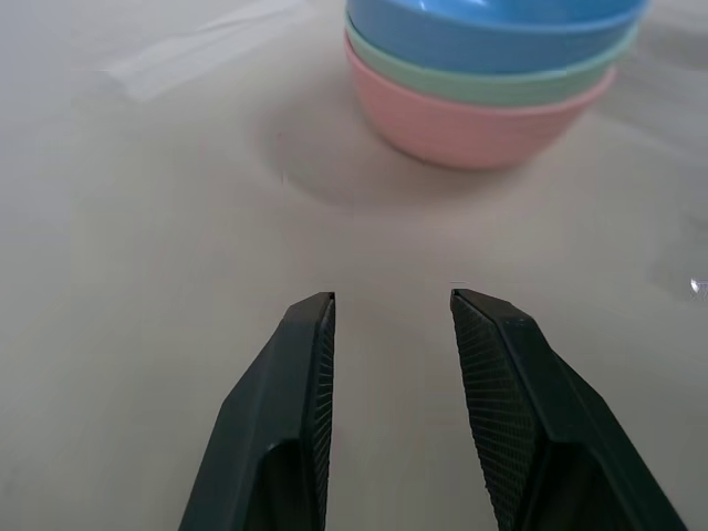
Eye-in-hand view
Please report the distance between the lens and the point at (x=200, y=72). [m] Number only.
0.328
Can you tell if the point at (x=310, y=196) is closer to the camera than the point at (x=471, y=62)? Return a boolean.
false
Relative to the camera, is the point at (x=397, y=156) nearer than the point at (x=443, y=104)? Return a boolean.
false
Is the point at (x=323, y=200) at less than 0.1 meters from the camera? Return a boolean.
false
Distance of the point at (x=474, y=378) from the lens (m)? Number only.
0.086
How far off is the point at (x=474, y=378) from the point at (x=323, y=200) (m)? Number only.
0.170
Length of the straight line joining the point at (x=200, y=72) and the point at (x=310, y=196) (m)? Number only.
0.167
